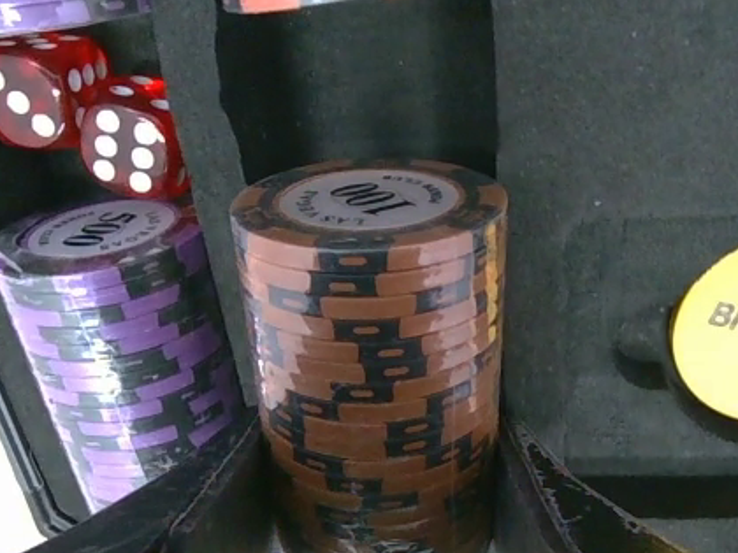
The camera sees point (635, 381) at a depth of 153 mm.
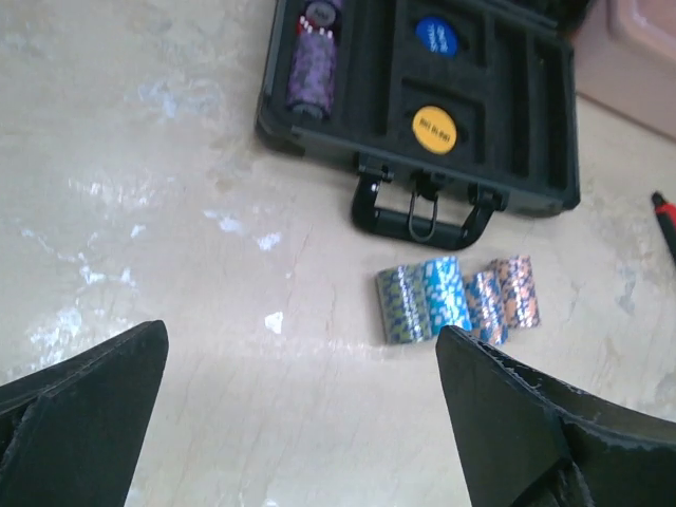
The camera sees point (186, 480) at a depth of 337 mm.
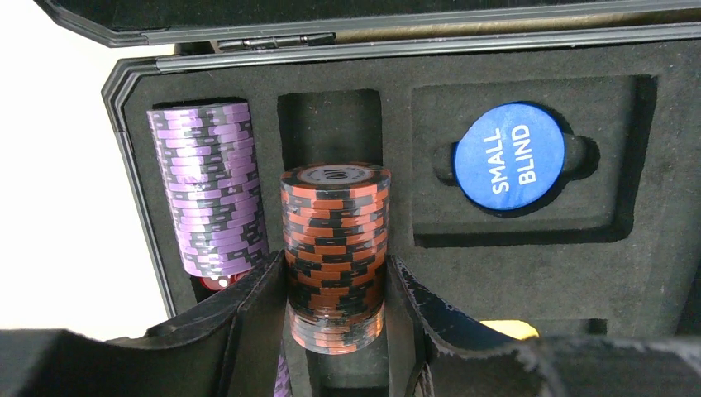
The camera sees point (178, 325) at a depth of 74 mm.
